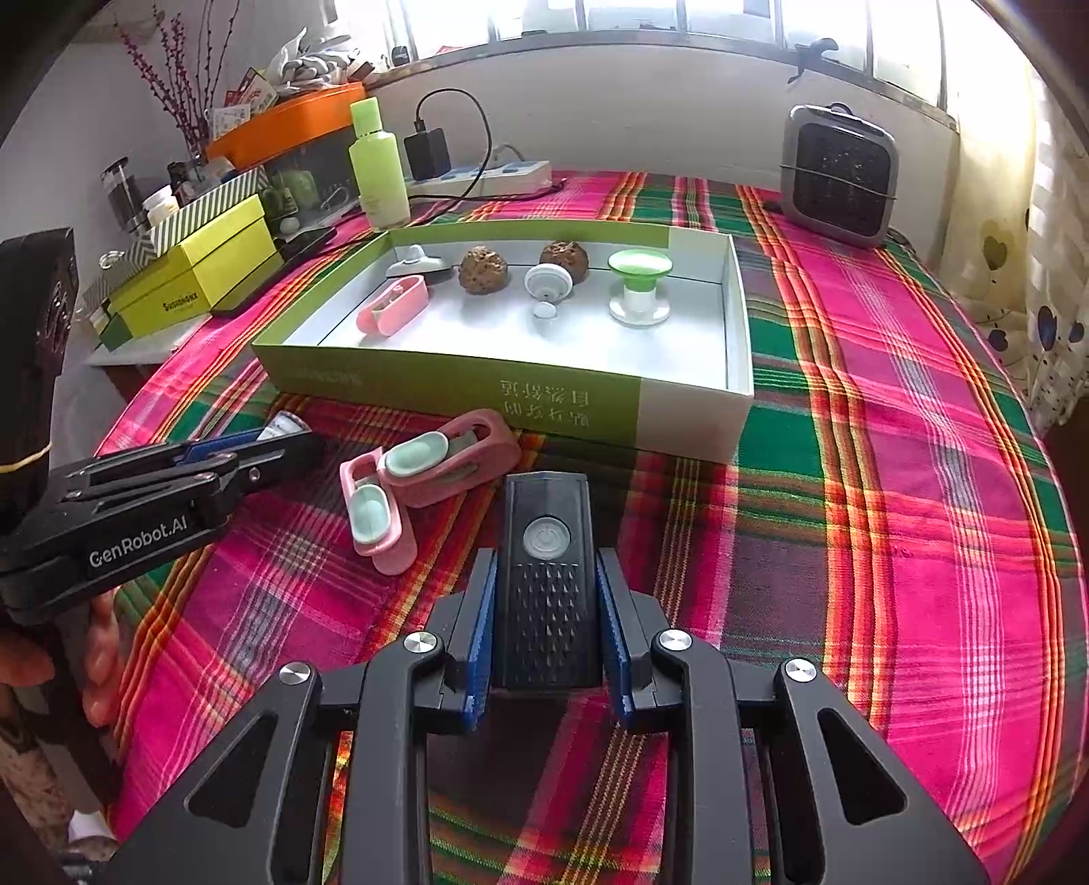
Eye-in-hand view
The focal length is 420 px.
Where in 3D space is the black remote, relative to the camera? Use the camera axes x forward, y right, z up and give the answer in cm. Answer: (9.8, 0.1, -4.4)
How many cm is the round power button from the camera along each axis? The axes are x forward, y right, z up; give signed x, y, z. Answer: (11.3, 0.1, -2.2)
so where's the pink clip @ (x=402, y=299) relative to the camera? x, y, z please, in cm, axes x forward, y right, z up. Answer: (22.5, -8.1, 9.2)
